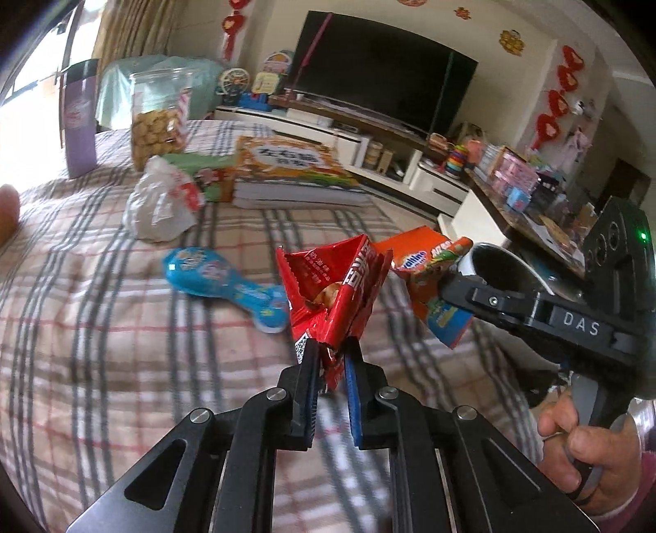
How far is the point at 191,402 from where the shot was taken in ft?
0.367

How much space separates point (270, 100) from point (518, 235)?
1651 mm

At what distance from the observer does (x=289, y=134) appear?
144.8 centimetres

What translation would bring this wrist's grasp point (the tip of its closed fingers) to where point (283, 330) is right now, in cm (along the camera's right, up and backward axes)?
(-3.0, 0.4, -2.9)

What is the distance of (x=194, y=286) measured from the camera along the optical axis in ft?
0.494

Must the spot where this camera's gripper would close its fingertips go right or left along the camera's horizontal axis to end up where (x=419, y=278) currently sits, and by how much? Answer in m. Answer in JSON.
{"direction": "right", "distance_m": 0.056}

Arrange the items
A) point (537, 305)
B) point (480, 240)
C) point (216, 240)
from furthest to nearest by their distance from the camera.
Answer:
point (480, 240) > point (216, 240) > point (537, 305)

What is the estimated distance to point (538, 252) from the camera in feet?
2.350

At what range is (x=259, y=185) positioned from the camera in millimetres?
244

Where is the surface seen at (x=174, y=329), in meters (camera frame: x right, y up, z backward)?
(-0.098, -0.029, -0.135)

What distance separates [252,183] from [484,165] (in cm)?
128.8

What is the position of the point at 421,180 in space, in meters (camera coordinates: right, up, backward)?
(0.573, 0.655, -1.447)

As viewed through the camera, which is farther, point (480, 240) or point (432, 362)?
point (480, 240)

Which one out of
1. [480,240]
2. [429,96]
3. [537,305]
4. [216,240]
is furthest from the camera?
[429,96]

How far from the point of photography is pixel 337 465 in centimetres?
10.9

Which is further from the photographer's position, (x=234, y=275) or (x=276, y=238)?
(x=276, y=238)

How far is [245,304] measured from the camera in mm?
157

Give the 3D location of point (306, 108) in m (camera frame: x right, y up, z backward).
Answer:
(-0.161, 1.121, -1.346)

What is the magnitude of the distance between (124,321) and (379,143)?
5.511 ft

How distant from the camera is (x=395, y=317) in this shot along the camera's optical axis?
7.56 inches

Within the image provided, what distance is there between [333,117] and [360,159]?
32.8 centimetres

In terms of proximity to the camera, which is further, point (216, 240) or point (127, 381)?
point (216, 240)

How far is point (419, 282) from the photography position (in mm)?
155

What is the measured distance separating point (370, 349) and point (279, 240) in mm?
120

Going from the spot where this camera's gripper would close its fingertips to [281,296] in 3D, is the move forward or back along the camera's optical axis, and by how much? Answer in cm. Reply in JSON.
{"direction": "forward", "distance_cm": 3.5}

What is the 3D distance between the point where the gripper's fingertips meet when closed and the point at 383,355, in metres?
0.055

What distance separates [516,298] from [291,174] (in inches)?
10.34
